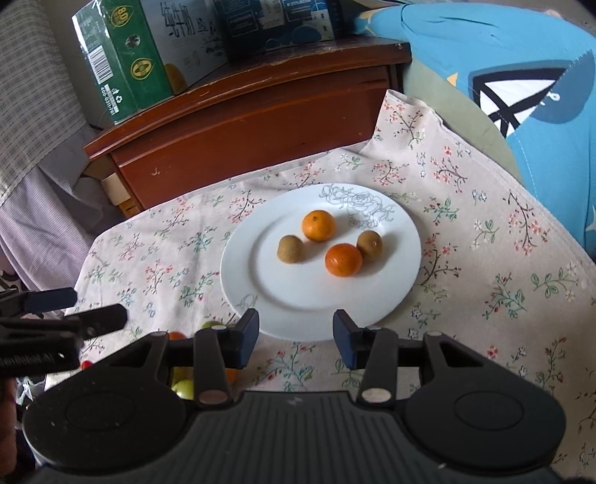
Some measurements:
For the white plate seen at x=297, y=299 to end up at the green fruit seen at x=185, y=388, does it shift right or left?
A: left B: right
A
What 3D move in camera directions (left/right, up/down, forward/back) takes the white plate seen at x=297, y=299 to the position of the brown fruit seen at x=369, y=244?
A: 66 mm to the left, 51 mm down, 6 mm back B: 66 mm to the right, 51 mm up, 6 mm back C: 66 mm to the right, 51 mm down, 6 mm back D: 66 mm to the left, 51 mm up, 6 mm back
B
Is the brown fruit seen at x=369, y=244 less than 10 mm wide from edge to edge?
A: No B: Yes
A
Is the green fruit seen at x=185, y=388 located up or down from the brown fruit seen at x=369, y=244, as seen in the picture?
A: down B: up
A
